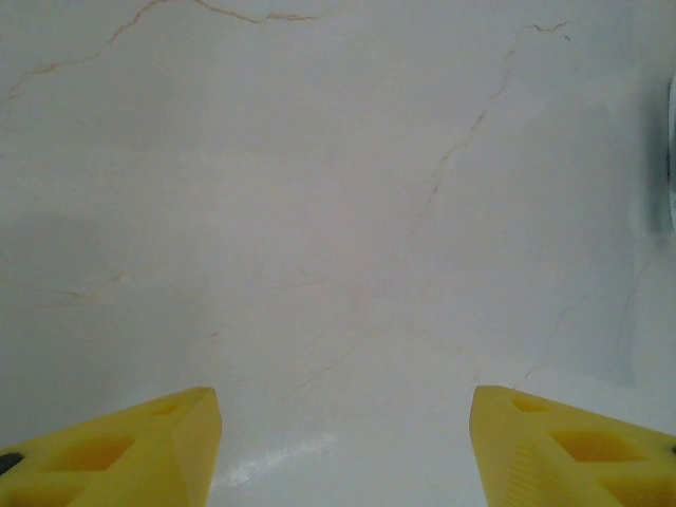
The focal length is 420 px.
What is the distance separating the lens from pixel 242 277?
17.1 cm

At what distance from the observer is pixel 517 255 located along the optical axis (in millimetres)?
279

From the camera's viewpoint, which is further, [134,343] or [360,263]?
[360,263]

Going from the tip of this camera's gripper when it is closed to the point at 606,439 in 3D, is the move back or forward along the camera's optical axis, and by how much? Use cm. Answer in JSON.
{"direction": "back", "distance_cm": 2.4}

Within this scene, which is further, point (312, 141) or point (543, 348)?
point (543, 348)

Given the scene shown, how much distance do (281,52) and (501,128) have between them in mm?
158

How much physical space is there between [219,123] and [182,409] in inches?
4.69

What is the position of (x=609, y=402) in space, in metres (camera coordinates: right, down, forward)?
(0.241, 0.133, 0.364)

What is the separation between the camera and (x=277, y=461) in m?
0.181

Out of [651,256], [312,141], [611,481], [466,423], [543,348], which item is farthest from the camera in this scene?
[651,256]

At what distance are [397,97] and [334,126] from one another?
0.045 meters

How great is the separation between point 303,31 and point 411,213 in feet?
0.339

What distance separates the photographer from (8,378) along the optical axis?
0.128 m

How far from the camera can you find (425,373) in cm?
23.1

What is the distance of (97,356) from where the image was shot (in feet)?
0.464

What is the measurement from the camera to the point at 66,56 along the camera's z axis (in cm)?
13.5

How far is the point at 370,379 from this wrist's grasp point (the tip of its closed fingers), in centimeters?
12.0

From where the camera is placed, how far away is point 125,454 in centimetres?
6.6

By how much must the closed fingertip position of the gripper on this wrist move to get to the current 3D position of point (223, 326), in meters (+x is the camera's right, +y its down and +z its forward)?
(-0.048, -0.005, 0.073)

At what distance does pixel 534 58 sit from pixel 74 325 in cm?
31.7

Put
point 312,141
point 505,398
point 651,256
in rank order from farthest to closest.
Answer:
1. point 651,256
2. point 312,141
3. point 505,398

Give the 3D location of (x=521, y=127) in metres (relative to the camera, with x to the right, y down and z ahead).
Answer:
(0.124, -0.085, 0.281)

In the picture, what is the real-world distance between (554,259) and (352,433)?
0.666 feet

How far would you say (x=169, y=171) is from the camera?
15.4 cm

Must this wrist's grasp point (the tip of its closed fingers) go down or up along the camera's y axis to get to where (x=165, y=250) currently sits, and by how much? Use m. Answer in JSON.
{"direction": "up", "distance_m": 0.036}

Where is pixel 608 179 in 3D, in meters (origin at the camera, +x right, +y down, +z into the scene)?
(0.234, -0.064, 0.357)

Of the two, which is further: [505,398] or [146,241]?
[146,241]
